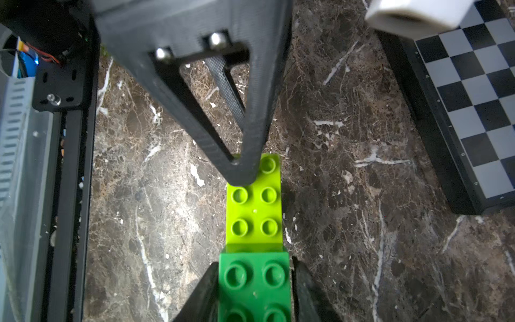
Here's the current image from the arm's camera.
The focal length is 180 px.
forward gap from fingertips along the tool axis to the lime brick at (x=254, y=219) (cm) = 1.3
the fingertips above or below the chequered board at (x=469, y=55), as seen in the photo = below
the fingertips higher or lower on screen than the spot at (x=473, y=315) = higher
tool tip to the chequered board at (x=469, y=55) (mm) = 344
